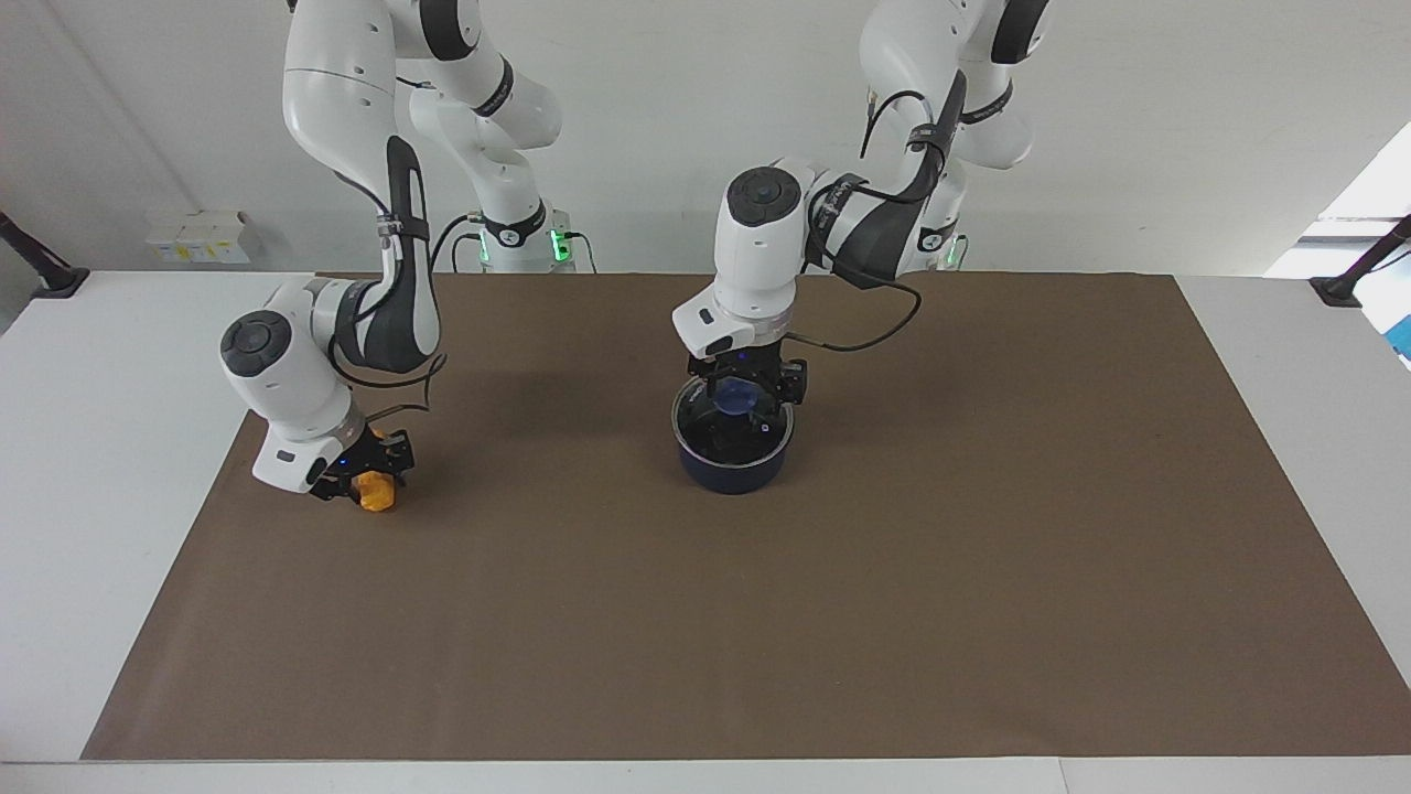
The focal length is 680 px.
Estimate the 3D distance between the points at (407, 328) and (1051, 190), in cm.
179.8
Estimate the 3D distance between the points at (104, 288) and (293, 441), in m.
0.793
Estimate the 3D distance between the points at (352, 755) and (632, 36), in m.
1.454
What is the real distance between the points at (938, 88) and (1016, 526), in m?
0.592
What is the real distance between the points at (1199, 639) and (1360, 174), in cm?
174.8
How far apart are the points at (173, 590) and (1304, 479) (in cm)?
159.9
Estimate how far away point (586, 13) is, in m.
1.482
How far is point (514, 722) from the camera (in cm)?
79.6
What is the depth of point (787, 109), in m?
1.675
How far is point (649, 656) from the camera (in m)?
0.842
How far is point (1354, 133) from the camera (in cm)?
174.6
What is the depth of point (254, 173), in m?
1.770
